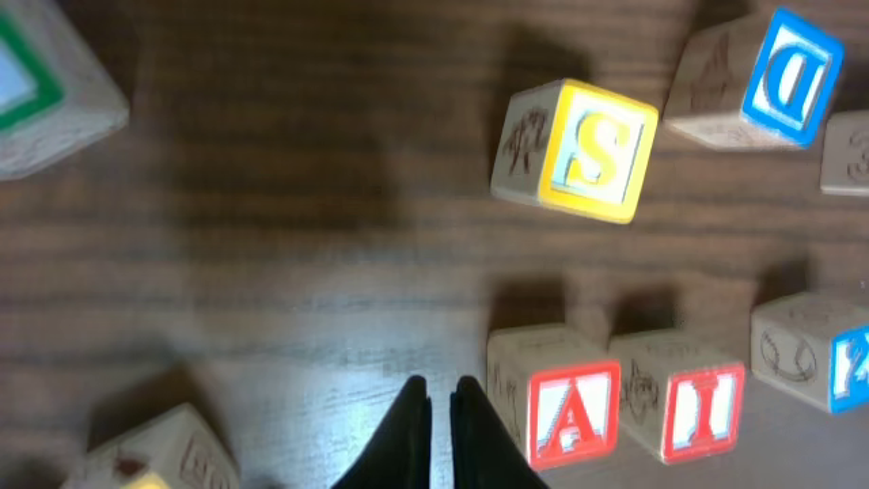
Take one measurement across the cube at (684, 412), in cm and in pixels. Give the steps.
True span: about 4.3 cm
Endpoints: (672, 331), (692, 458)
Apparent span = sqrt((692 - 672)^2 + (458 - 331)^2) = 129 px
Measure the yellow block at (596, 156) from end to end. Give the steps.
True span: about 3.1 cm
Endpoints: (583, 213), (612, 93)
Apparent span = sqrt((612 - 583)^2 + (213 - 93)^2) = 123 px
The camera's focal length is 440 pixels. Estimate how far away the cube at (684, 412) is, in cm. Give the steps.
Depth = focal length * true span / apparent span = 440 * 4.3 / 129 = 14.7 cm
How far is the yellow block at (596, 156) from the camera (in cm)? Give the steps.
Depth = focal length * true span / apparent span = 440 * 3.1 / 123 = 11.1 cm
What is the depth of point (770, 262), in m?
0.175
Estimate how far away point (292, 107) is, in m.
0.118
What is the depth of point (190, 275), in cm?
11.8
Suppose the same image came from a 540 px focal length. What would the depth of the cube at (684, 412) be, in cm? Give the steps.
Depth = focal length * true span / apparent span = 540 * 4.3 / 129 = 18.0 cm
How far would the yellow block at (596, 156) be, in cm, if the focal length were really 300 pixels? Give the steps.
Depth = focal length * true span / apparent span = 300 * 3.1 / 123 = 7.6 cm
